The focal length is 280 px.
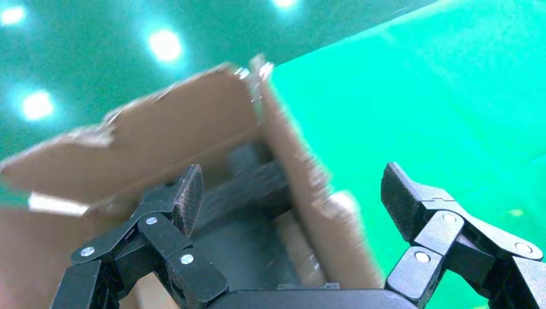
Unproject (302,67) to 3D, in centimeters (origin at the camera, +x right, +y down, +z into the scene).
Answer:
(4.2, -13.2, 40.7)

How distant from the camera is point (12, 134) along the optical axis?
1.232ft

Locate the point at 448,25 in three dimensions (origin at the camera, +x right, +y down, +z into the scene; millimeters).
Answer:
(270, -205, 428)

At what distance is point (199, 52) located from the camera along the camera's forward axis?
16.22 inches

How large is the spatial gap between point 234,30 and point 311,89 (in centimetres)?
15.1

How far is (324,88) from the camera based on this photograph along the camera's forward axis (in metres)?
0.398

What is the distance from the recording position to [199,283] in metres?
0.078

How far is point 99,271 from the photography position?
0.084m

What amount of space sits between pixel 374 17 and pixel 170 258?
46.3cm

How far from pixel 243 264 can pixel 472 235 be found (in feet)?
0.882

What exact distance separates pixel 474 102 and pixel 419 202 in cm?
37.0

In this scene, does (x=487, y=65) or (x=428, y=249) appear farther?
(x=487, y=65)

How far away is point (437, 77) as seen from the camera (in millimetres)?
405

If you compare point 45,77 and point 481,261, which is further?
point 45,77

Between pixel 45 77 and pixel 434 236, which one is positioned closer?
pixel 434 236

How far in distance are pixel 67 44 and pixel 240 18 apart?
259 mm

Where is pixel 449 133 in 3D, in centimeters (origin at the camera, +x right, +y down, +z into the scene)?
(24.2, -3.4, 38.2)

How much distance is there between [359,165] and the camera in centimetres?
37.0

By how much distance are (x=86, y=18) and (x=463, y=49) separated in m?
0.573

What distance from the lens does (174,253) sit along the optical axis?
0.291ft

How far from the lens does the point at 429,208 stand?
11.1 centimetres
